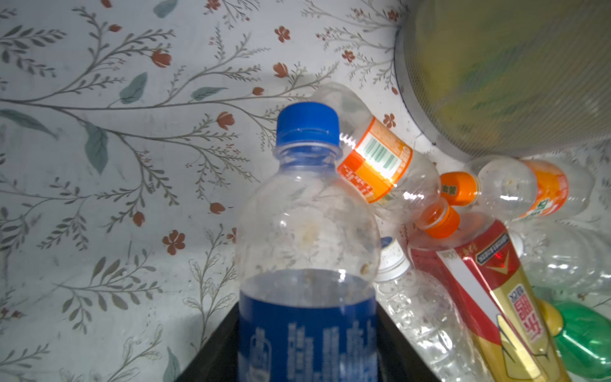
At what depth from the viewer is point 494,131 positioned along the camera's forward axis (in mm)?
197

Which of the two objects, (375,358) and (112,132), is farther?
(112,132)

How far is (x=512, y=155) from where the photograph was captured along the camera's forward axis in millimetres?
214

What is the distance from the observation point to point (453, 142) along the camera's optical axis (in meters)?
0.23

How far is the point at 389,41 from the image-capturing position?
25.7 cm

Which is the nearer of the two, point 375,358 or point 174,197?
point 375,358

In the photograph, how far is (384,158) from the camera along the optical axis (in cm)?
16.0

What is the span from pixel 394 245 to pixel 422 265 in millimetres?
40

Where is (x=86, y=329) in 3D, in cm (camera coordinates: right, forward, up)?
(-15.3, 14.9, -9.0)

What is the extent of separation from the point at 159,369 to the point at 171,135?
0.549 ft

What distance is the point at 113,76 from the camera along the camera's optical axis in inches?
7.02

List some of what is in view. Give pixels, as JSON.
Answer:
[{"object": "blue-capped bottle", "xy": [307, 231]}]

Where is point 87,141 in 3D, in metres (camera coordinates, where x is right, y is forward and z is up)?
(-0.170, 0.167, 0.037)

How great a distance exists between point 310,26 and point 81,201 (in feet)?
0.84

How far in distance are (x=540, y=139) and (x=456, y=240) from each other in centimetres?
11.4

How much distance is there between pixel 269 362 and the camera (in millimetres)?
64

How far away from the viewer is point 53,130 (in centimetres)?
16.3
